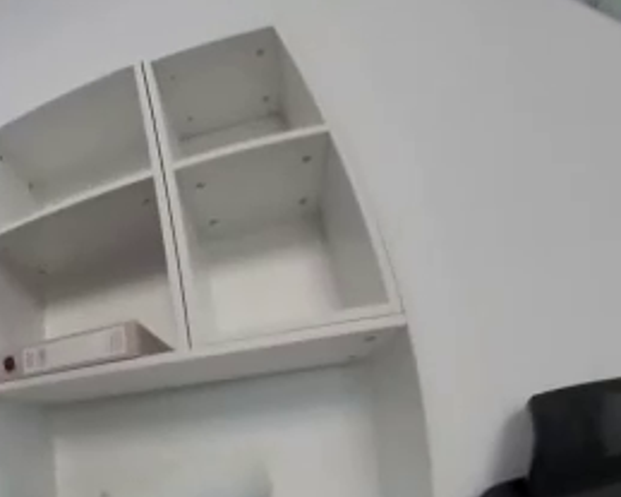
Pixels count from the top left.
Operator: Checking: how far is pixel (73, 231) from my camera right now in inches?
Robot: Approximately 25 in.
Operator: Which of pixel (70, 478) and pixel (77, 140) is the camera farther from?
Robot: Pixel (77, 140).
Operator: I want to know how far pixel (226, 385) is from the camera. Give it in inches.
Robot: Approximately 27 in.
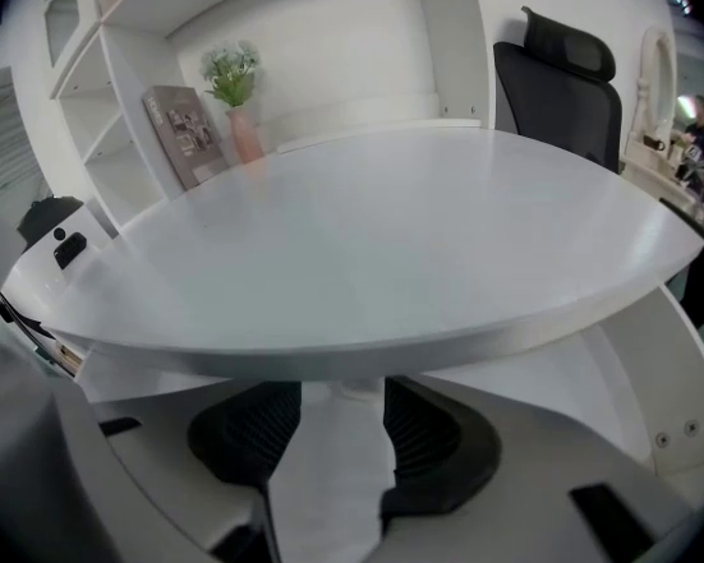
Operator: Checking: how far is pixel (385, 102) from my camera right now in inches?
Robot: Approximately 16 in.
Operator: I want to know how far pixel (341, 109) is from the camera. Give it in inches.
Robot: Approximately 16 in.
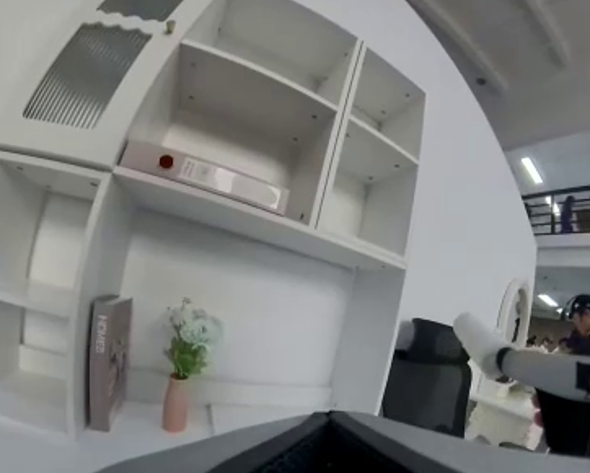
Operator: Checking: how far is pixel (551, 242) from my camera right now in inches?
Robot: Approximately 107 in.
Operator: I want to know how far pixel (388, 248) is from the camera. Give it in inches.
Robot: Approximately 27 in.
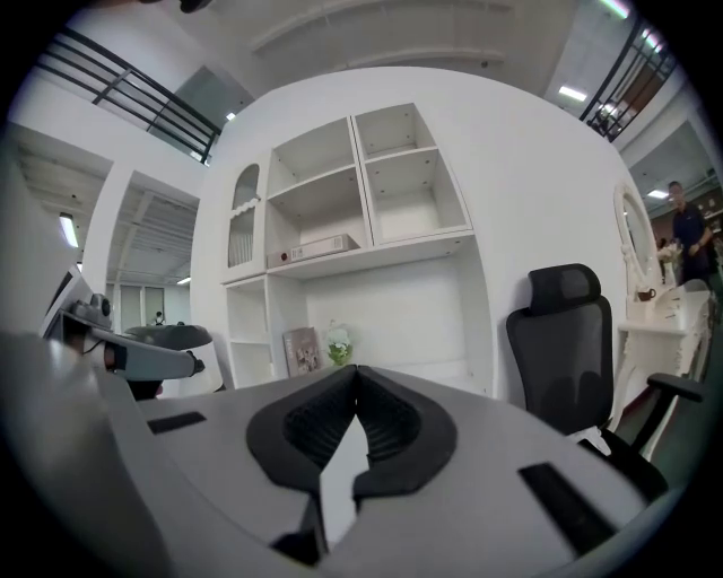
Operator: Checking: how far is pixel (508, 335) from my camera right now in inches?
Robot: Approximately 20 in.
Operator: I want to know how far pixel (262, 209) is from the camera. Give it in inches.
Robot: Approximately 24 in.
